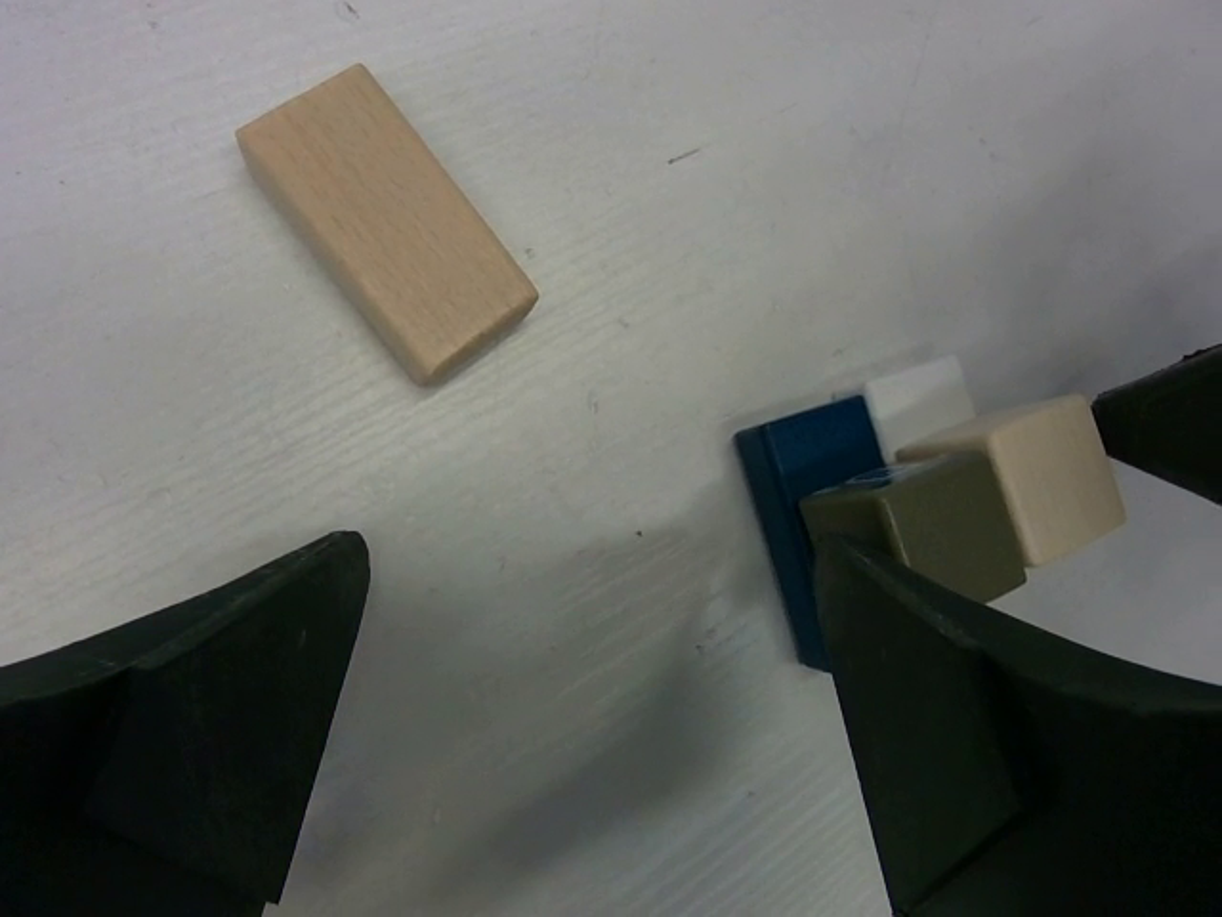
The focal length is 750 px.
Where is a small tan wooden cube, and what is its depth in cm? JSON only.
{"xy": [1045, 453], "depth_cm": 16.2}
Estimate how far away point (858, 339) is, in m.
0.206
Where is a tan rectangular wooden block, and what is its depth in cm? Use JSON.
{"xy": [337, 153], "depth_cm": 14.4}
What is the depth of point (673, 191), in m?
0.192
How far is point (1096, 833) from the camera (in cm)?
6.6
